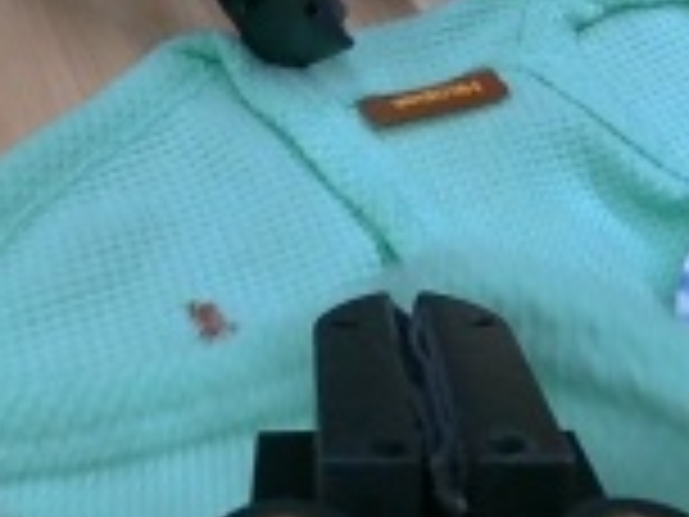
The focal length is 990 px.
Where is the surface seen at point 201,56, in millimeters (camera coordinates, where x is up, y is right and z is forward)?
(43, -31, 213)

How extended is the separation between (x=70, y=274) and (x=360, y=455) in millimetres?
116

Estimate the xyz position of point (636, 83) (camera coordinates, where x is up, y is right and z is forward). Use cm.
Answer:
(4.0, 6.7, 22.9)

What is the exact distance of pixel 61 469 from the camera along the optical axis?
0.530 feet

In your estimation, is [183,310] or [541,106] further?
[541,106]

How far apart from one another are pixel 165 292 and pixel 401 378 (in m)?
0.099

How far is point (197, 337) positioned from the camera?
0.177 metres

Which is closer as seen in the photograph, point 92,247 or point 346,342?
point 346,342

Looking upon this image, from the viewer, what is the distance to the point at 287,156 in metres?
0.203

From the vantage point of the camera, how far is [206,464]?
0.542 ft

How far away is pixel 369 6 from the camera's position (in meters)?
0.236

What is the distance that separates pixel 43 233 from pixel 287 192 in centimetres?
4.8

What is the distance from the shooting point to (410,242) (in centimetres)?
19.3

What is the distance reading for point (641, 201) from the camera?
20.3 cm

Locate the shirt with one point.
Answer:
[315,287]

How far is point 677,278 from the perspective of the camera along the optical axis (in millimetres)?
195

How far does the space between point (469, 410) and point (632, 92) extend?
162 mm

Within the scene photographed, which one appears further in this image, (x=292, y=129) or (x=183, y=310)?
(x=292, y=129)
